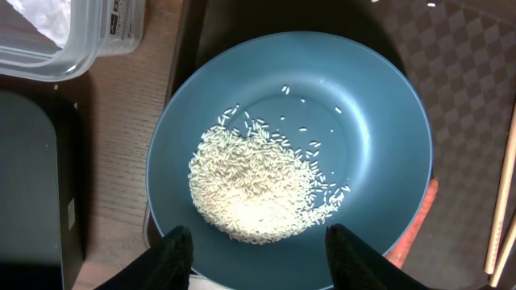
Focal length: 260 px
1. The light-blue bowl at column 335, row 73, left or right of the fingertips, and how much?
Right 2.2 inches.
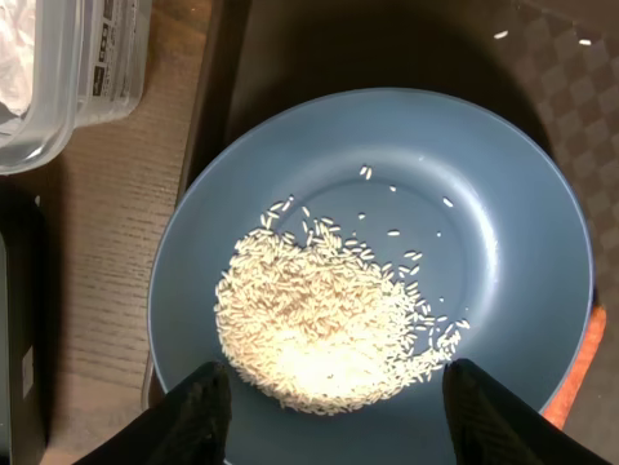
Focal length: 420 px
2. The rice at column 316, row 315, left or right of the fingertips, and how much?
Left 0.4 inches.
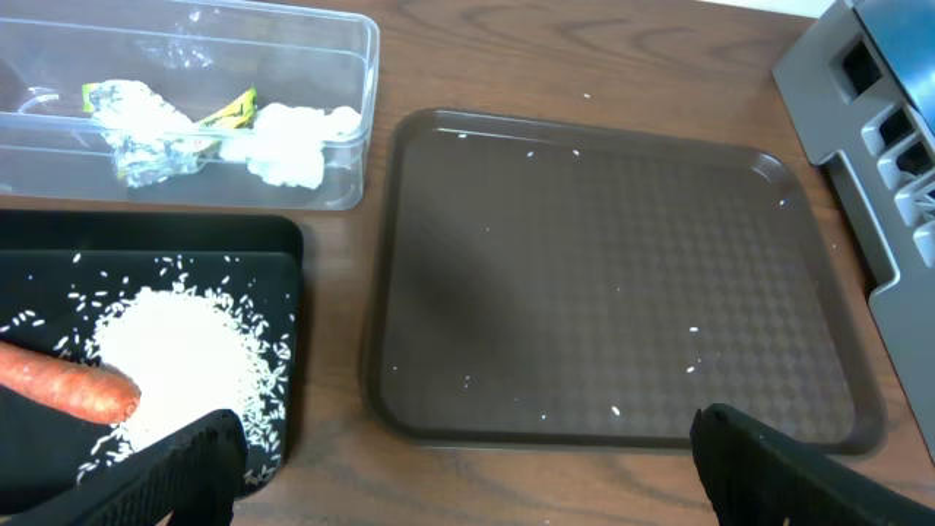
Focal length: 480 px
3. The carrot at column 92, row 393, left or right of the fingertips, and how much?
Left 9.2 inches.
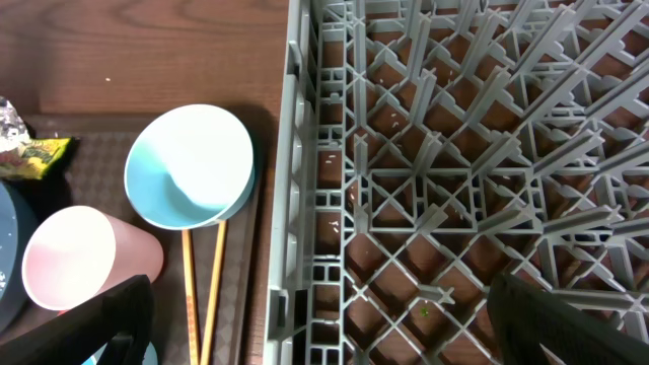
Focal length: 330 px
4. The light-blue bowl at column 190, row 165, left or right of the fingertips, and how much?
Left 5.4 inches.
